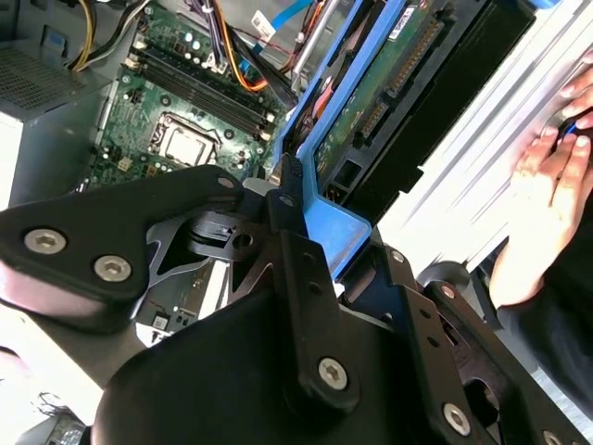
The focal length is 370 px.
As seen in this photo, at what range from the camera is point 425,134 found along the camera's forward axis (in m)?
0.12

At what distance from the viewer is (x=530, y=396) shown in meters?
0.09

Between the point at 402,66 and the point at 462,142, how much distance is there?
1.187 ft

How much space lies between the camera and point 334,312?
3.15 inches

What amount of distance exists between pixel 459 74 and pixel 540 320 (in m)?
0.60

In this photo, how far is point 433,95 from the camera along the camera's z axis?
4.45 inches

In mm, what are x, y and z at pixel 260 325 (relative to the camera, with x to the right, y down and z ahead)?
(-7, 22, 77)

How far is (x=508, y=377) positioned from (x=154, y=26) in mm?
398

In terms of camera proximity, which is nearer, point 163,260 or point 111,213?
point 111,213

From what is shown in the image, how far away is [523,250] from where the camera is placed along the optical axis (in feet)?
1.62

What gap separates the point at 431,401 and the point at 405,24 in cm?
11.0

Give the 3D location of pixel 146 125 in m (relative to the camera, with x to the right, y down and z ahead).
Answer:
(-0.164, -0.104, 0.405)

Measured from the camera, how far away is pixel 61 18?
1.180ft

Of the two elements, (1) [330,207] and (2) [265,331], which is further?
(1) [330,207]

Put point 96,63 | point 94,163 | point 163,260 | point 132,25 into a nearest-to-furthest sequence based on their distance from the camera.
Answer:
point 163,260 < point 132,25 < point 96,63 < point 94,163

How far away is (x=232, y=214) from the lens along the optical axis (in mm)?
108

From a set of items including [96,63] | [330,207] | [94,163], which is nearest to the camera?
[330,207]

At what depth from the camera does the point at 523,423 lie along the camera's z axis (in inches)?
3.25

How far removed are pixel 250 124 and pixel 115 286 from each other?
0.35 meters

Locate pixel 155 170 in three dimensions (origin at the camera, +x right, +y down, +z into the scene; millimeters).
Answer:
(-163, -57, 426)

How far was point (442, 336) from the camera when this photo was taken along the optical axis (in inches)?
3.59

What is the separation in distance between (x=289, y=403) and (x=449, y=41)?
0.10 m

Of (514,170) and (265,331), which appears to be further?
(514,170)
